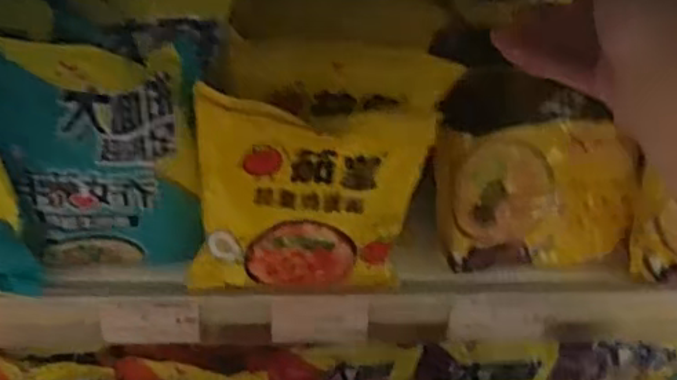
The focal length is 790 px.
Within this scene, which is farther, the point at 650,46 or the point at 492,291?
the point at 492,291

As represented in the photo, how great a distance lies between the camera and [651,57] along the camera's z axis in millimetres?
376

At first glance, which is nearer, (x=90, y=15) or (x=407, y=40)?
(x=90, y=15)

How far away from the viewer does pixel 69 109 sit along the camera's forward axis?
46.4 centimetres

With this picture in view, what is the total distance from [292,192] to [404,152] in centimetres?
7.3

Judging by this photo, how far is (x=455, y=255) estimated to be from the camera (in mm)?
556

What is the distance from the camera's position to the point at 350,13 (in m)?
0.513

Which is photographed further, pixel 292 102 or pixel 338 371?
pixel 338 371

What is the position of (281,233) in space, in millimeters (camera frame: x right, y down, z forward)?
(-36, 27, 499)

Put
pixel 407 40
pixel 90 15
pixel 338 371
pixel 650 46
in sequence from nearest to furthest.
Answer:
pixel 650 46 < pixel 90 15 < pixel 407 40 < pixel 338 371

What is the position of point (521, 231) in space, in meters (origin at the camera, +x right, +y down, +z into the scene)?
(0.127, 0.029, 0.556)

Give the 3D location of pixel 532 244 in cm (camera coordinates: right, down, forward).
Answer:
(13.8, 3.9, 57.1)

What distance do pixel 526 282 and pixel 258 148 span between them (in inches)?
9.07

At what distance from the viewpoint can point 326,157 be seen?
47.9 centimetres

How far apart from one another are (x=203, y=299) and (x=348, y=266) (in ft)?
0.357

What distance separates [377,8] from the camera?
0.520m

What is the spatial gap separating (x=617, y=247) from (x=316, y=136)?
0.242 metres

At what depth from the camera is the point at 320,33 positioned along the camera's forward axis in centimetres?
50.7

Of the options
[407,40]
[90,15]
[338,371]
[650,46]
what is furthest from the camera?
[338,371]

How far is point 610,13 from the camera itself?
0.400 metres

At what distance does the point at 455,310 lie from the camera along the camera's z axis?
0.584 metres

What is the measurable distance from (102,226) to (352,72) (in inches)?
7.53
